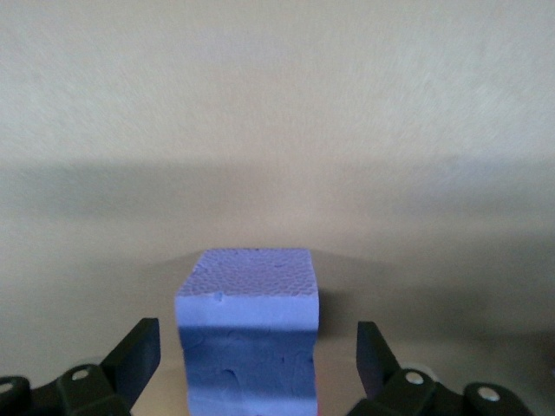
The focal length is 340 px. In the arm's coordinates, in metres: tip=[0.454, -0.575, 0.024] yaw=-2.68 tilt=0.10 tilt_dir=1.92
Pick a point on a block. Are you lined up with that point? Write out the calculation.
Block: pixel (247, 301)
Going straight down, the gripper lands at: (259, 338)
Gap right in the image: about -0.001 m
Gap up in the image: about 0.034 m
Image right, in the arm's axes = (cos(yaw), sin(yaw)) = (cos(-2.68), sin(-2.68)) = (-0.895, -0.445)
Image up, in the arm's axes = (-sin(yaw), cos(yaw)) = (0.445, -0.895)
Move = gap right * image right + gap up * image up = -0.001 * (-0.895, -0.445) + 0.034 * (0.445, -0.895) = (0.016, -0.030) m
Target = tip + move = (0.454, -0.575) + (0.016, -0.030) = (0.470, -0.605) m
Distance to move = sqrt(0.016^2 + (-0.030)^2) = 0.034 m
Lined up (within 0.02 m)? 0.034 >= 0.02, so no
